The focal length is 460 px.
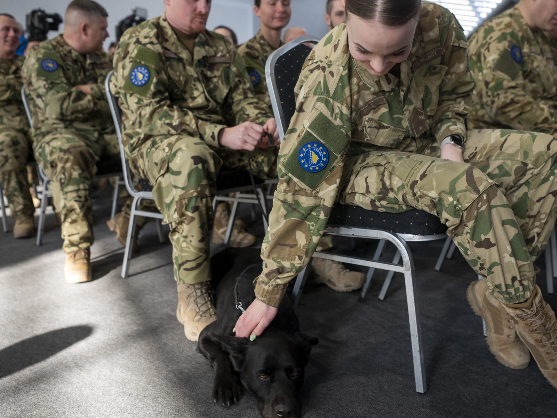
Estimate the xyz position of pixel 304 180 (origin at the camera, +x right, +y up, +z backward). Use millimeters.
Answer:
(68, 74, -1206)

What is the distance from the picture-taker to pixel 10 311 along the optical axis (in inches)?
76.1

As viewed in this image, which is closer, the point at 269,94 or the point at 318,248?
the point at 269,94

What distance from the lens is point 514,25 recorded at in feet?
7.27

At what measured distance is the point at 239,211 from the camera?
143 inches

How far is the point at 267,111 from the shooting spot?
2117 mm

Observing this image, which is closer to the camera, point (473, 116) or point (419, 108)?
point (419, 108)

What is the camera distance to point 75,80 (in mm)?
2870

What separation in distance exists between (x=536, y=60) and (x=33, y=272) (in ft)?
9.05

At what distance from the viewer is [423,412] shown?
1.22 metres

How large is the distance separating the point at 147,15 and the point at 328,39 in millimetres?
7876

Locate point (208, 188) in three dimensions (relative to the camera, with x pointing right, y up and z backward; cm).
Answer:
(-25, 7, -168)

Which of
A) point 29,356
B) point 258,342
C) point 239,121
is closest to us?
point 258,342

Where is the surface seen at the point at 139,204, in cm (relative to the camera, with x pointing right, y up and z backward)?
(-68, 2, -230)

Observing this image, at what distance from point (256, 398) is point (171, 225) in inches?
28.1

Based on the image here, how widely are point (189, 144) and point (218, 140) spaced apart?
0.14 meters

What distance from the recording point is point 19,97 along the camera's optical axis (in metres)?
3.52

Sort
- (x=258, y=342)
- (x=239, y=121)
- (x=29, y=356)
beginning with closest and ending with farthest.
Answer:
(x=258, y=342) → (x=29, y=356) → (x=239, y=121)

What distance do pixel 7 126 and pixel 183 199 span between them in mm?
2221

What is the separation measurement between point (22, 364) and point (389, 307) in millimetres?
1338

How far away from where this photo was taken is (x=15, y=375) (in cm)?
144

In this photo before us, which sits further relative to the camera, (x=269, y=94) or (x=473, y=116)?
(x=473, y=116)

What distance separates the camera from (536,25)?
2354 mm
